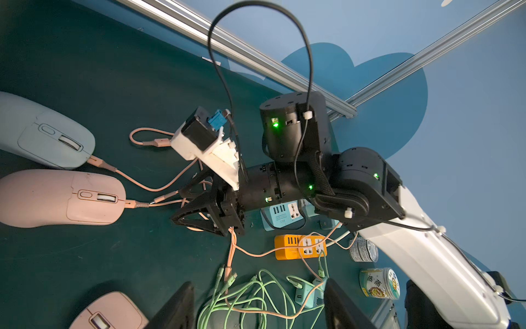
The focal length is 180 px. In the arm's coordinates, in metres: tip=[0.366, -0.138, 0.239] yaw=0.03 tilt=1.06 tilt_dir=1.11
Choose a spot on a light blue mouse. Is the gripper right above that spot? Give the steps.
Light blue mouse: at (43, 133)
Where the gripper would land: (156, 271)
Gap right in the image ≈ -0.146 m
Gap up in the image ≈ 0.134 m
Image right, in the arm's axes = (cos(yaw), sin(yaw)) = (cos(0.03), sin(0.03)) = (1.000, 0.030)
Image up, in the arm's axes = (-sin(yaw), cos(yaw)) = (-0.030, 1.000)
Move = gap right × image right + gap up × image up = -0.146 × (1.000, 0.030) + 0.134 × (-0.030, 1.000) = (-0.150, 0.130) m
Target = tip + move = (0.366, -0.138) + (-0.150, 0.130) = (0.216, -0.008) m
Length of the move = √((-0.150)² + 0.130²) = 0.198 m
Lined up (within 0.02 m)? 0.198 ≥ 0.02, so no
